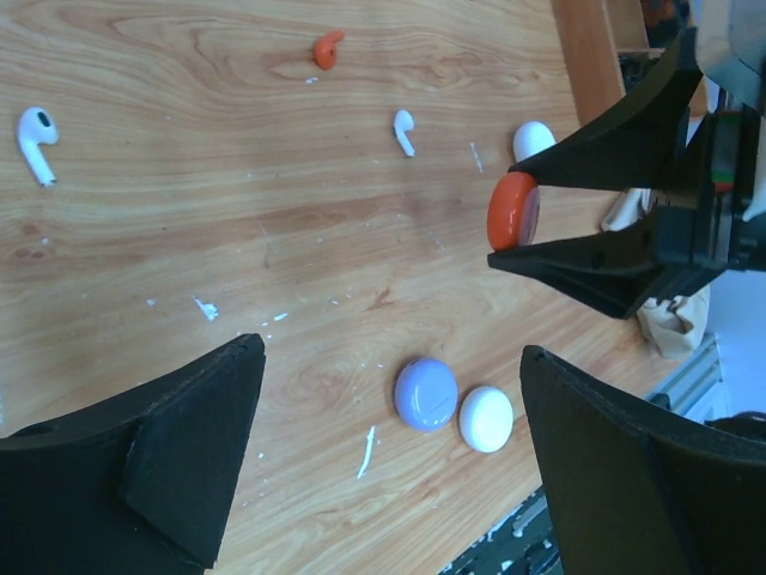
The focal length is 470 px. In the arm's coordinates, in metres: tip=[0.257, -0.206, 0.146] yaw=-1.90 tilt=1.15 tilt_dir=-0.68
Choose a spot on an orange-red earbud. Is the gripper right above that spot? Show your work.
Orange-red earbud: pixel (326, 50)
Where the gripper would land: (237, 353)
Error right in the image ≈ 0.034 m
Error up in the image ≈ 0.190 m
Image right, in the arm's axes = (cos(yaw), sin(yaw)) = (cos(-1.90), sin(-1.90)) = (-0.323, -0.946)
Image up, in the arm's axes = (-sin(yaw), cos(yaw)) = (0.946, -0.323)
Move = error right · image right + error up · image up = 0.034 · (-0.323, -0.946) + 0.190 · (0.946, -0.323) = (0.169, -0.094) m
Goal = tip + move = (0.257, -0.206) + (0.169, -0.094) = (0.426, -0.300) m
Length of the move = √(0.169² + (-0.094)²) = 0.193 m
Lined up (within 0.02 m)? 0.193 ≥ 0.02, so no
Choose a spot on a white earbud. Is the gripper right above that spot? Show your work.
White earbud: pixel (38, 128)
Where the gripper would land: (237, 353)
Error right in the image ≈ -0.101 m
Error up in the image ≈ 0.093 m
Image right, in the arm's axes = (cos(yaw), sin(yaw)) = (cos(-1.90), sin(-1.90)) = (-0.323, -0.946)
Image up, in the arm's axes = (-sin(yaw), cos(yaw)) = (0.946, -0.323)
Move = error right · image right + error up · image up = -0.101 · (-0.323, -0.946) + 0.093 · (0.946, -0.323) = (0.121, 0.066) m
Goal = tip + move = (0.257, -0.206) + (0.121, 0.066) = (0.378, -0.140) m
Length of the move = √(0.121² + 0.066²) = 0.138 m
Lined up (within 0.02 m)? 0.138 ≥ 0.02, so no
